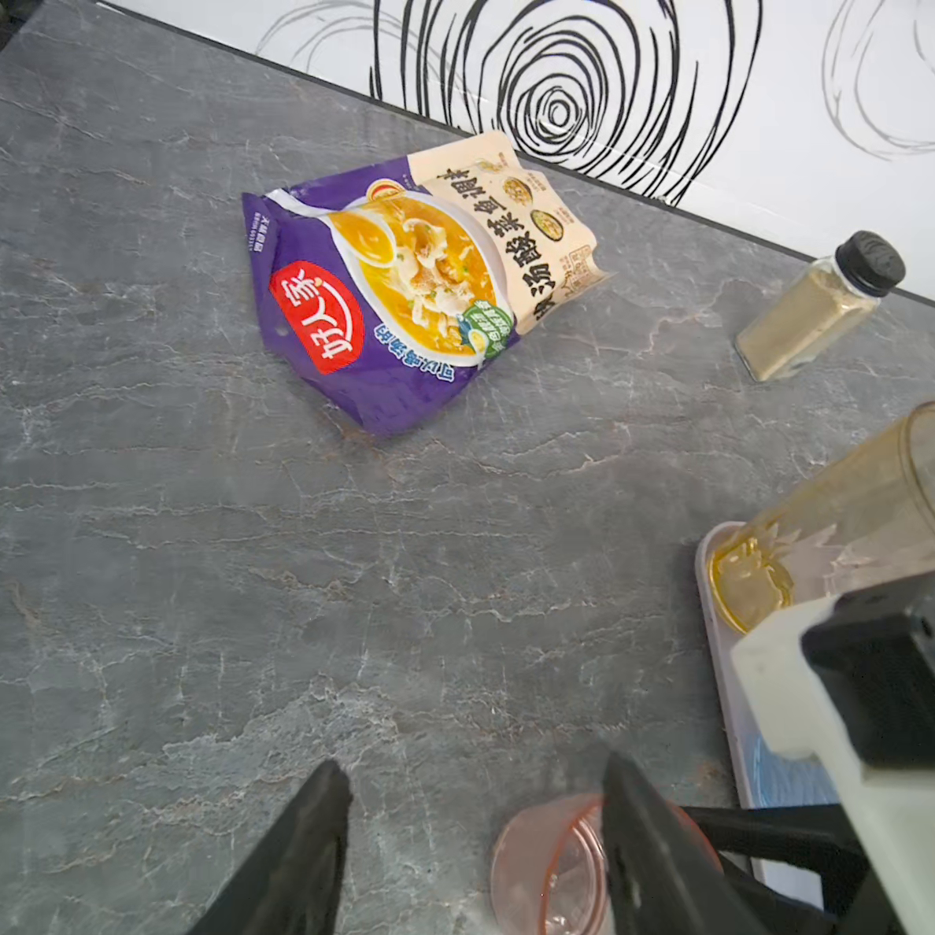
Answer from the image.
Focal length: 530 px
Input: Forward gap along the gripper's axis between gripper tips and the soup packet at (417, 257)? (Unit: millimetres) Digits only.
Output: 306
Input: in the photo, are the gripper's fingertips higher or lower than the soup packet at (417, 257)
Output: lower
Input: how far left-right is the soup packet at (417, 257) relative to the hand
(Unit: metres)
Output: 0.036 to the left
